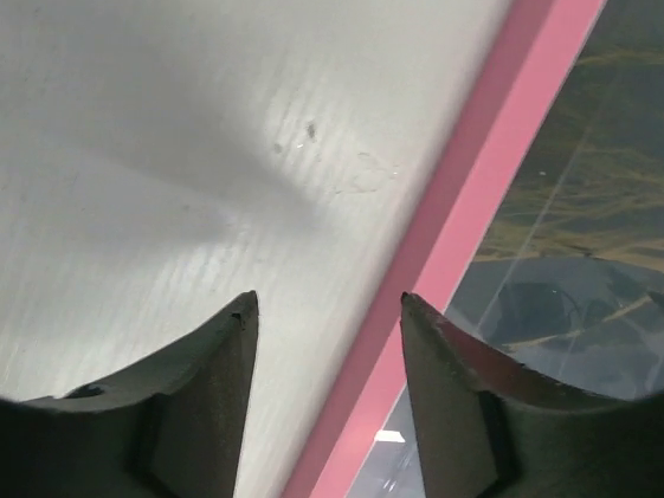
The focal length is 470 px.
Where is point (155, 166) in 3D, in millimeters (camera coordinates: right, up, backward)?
(-55, 26, -146)

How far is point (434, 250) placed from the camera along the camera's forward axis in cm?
18.6

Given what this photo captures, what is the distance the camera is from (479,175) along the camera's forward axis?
0.584ft

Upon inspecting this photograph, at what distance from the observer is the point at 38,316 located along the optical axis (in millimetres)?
154

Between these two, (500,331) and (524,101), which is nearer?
(524,101)

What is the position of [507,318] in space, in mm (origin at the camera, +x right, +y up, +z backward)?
(88, -35, -233)

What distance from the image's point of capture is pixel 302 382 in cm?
20.8

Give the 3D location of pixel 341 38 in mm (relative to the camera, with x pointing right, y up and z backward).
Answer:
(3, 67, -148)

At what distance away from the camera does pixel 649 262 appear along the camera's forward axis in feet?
0.812

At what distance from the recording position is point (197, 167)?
15.1cm

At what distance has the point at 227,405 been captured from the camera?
103 millimetres

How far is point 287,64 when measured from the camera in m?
0.146

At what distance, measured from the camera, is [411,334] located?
126mm

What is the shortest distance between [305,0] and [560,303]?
19.2cm

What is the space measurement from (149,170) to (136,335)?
6.3 cm

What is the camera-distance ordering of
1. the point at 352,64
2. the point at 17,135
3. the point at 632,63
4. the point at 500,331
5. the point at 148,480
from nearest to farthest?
the point at 148,480, the point at 17,135, the point at 352,64, the point at 632,63, the point at 500,331

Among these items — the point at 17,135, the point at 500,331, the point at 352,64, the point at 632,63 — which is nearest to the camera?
the point at 17,135

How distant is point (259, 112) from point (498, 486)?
0.410 ft

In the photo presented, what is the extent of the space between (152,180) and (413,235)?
0.101 metres

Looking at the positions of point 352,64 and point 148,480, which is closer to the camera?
point 148,480

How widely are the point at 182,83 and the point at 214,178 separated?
0.101 ft

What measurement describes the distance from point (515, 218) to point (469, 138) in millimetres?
50
